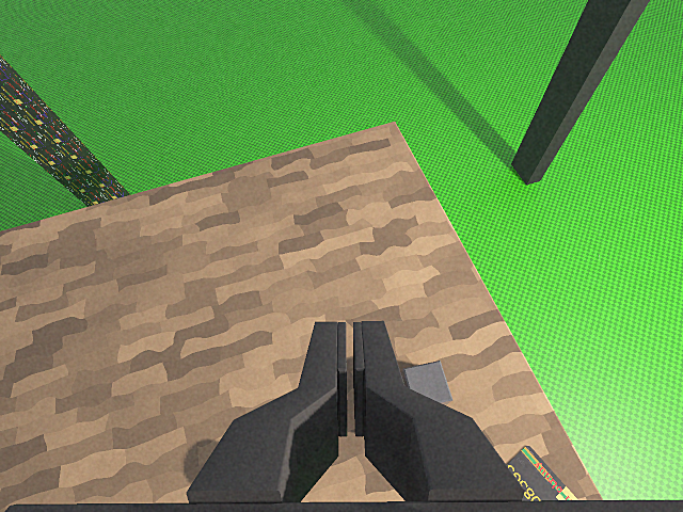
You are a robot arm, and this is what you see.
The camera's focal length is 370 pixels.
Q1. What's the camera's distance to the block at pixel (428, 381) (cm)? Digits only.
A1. 31.7

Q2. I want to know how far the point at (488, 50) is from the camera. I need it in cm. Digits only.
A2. 190.3

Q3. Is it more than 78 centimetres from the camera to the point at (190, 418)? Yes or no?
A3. No

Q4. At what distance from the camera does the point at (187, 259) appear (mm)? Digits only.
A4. 436

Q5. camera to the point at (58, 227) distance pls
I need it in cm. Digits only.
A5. 47.5

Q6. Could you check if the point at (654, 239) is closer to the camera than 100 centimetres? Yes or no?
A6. No

